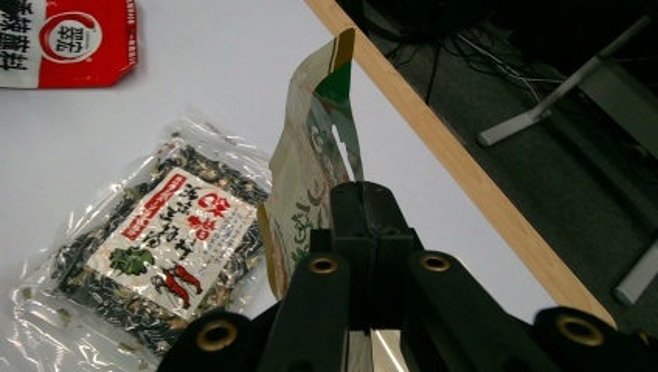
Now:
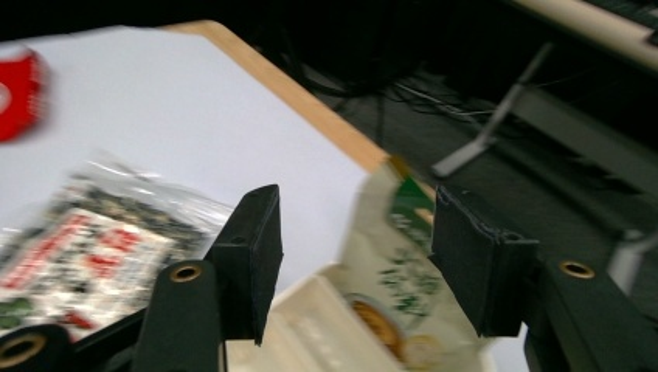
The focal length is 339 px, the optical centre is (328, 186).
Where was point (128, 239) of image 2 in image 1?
[220, 204]
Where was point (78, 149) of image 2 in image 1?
[169, 102]
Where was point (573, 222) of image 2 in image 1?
[610, 212]
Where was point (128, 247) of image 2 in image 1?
[220, 211]
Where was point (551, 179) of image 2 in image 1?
[600, 164]
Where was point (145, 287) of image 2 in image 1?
[236, 252]
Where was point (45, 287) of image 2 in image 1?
[157, 241]
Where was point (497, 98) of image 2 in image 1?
[566, 67]
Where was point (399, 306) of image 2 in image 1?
hidden
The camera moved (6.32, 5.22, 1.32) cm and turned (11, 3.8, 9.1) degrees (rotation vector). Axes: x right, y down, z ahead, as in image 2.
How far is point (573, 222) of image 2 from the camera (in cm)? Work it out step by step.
Same point in image 1: (610, 212)
Lens distortion: small
Corrected for the turn = (610, 212) rotated by (-11, -3.8, -9.1) degrees = (585, 233)
Disparity in x = 585 - 573 = 12 px
Pixels from centre = 585 - 328 = 257 px
Depth = (focal length × move right - pixels from centre × move ahead) / disparity = (339 × 6.32 - 257 × 1.32) / 12 = (2142.48 - 339.24) / 12 = 1803.24 / 12 = 150.3 cm
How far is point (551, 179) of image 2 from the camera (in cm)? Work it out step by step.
Same point in image 1: (600, 164)
Lens distortion: small
Corrected for the turn = (600, 164) rotated by (-11, -3.8, -9.1) degrees = (562, 190)
Disparity in x = 562 - 551 = 11 px
Pixels from centre = 562 - 328 = 234 px
Depth = (focal length × move right - pixels from centre × move ahead) / disparity = (339 × 6.32 - 234 × 1.32) / 11 = (2142.48 - 308.88) / 11 = 1833.6 / 11 = 166.7 cm
